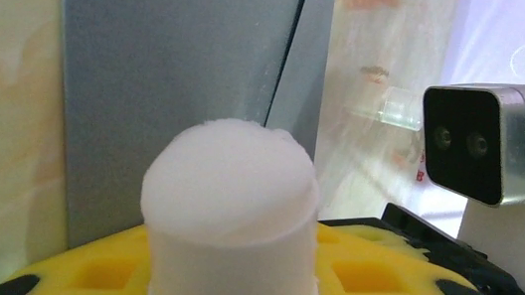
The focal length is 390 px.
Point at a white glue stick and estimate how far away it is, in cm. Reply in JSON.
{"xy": [230, 210], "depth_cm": 4.8}
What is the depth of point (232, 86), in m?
0.11
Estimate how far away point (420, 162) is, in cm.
52.6
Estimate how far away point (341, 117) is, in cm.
19.5
